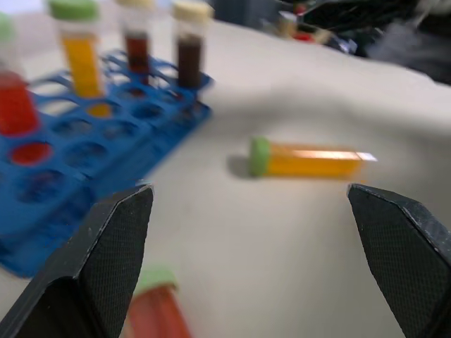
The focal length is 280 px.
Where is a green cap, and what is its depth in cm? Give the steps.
Pixel: (261, 148)
Endpoints: (258, 176), (261, 137)
Span in the image = sqrt((261 - 258)^2 + (176 - 137)^2) = 39 px
Real span ≈ 3.4 cm
Distance from the camera = focal length * real span / span in the image = 280 * 3.4 / 39 = 24.4 cm
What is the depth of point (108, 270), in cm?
6.5
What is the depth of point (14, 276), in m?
0.165
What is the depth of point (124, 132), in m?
0.221
